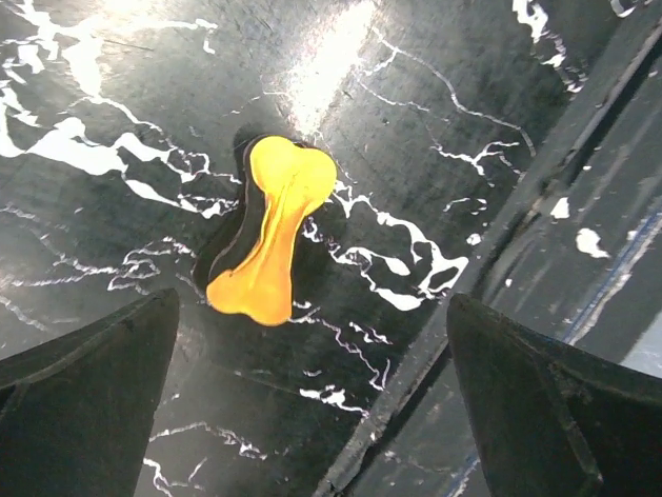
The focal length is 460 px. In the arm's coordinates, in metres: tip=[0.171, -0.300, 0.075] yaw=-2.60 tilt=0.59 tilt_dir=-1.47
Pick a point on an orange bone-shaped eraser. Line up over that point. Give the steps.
Orange bone-shaped eraser: at (271, 229)
Where the gripper would land: (288, 266)
Offset right in the picture ≈ -0.006 m
Offset up in the picture ≈ 0.015 m
Picture right, in the arm's axes = (cos(yaw), sin(yaw)) = (cos(-2.60), sin(-2.60)) = (-0.857, -0.516)
Picture up, in the arm's axes = (-sin(yaw), cos(yaw)) = (0.516, -0.857)
Move = offset right × picture right + offset up × picture up = -0.006 × (-0.857, -0.516) + 0.015 × (0.516, -0.857) = (0.013, -0.010) m
New position = tip + move = (0.171, -0.300) + (0.013, -0.010) = (0.184, -0.310) m
Length of the move = √(0.013² + (-0.010)²) = 0.016 m
Lined up before moving (within 0.02 m)? 0.016 < 0.02, so yes
